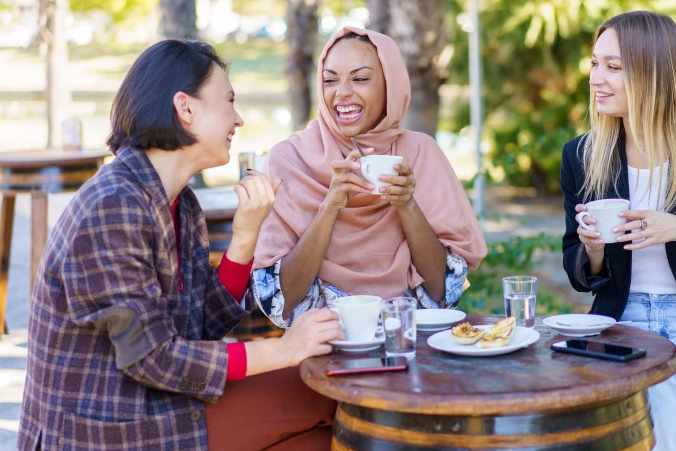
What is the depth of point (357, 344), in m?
2.145
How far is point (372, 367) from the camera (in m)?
1.995
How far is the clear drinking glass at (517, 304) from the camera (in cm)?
229.9
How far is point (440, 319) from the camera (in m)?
2.402
